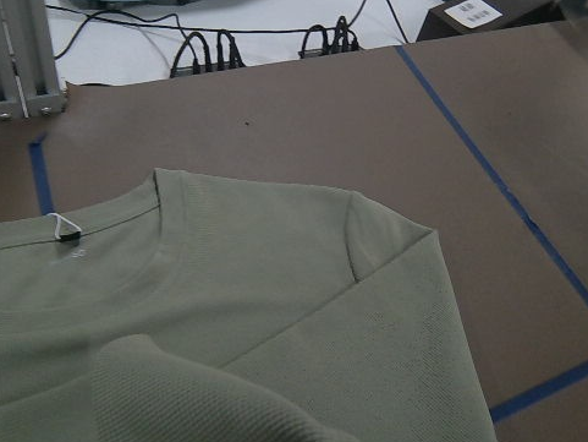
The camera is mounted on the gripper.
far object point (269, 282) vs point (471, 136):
point (471, 136)
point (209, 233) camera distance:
46.1 centimetres
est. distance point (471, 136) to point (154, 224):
33.4 centimetres
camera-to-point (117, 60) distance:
71.9 centimetres
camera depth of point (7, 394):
36.5 centimetres
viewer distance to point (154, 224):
45.8 centimetres
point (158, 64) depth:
72.7 centimetres
